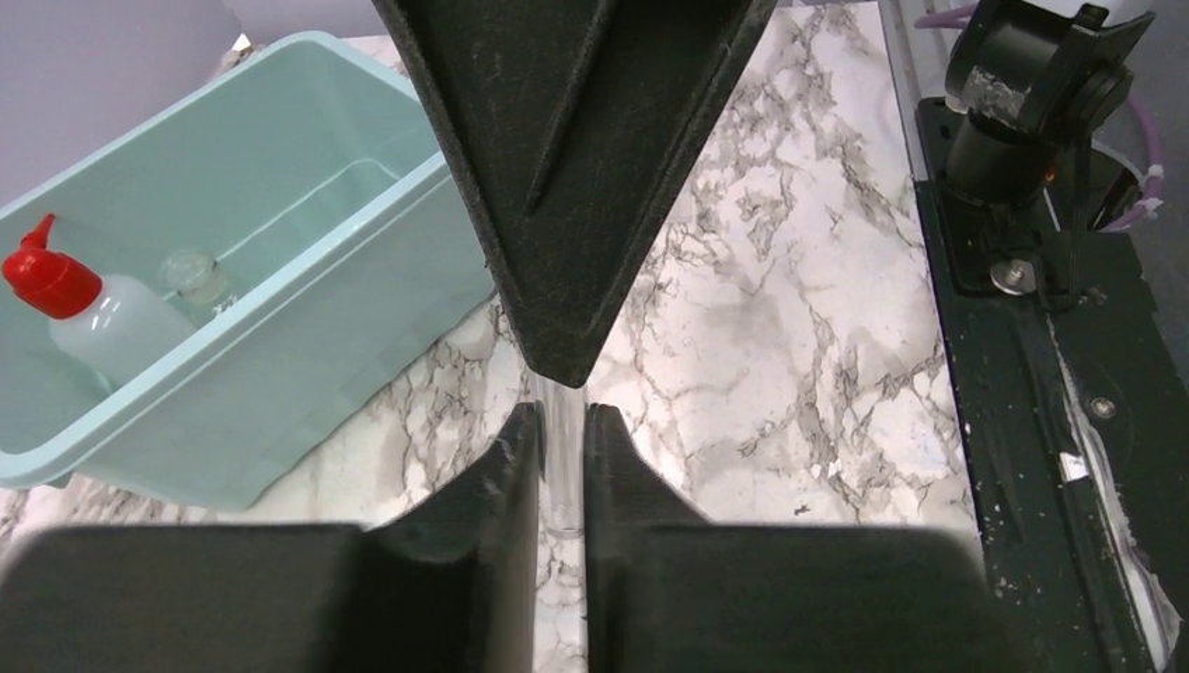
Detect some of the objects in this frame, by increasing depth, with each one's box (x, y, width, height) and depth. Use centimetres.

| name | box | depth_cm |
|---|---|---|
| white bottle with red cap | [3, 215, 192, 171] | 36.6 |
| small clear glass bottle | [160, 250, 78, 75] | 39.4 |
| light green plastic bin | [0, 34, 492, 476] | 49.3 |

